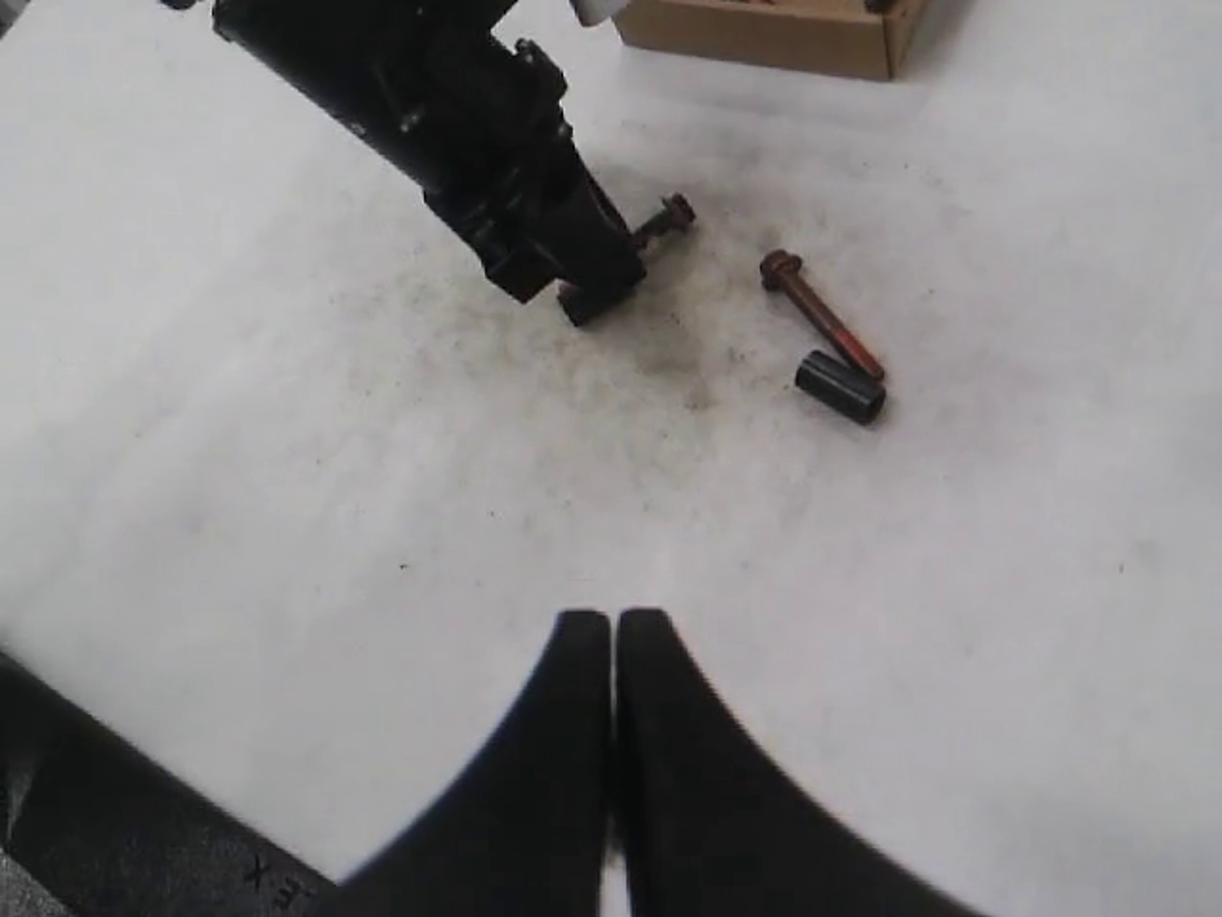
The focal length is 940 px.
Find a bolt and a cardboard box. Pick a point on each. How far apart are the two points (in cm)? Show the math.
Bolt: at (778, 268), depth ≈ 40.7 cm
Cardboard box: at (821, 37), depth ≈ 43.7 cm
Offset in the image plane ≈ 11.4 cm
Depth offset = 43.7 − 40.7 = 3.0 cm
Straight-line distance = √(offset in the image plane² + depth offset²) = √(11.4² + 3.0²) = 11.8 cm
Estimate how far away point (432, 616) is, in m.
0.411
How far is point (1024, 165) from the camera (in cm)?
40.8
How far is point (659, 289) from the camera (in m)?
0.441
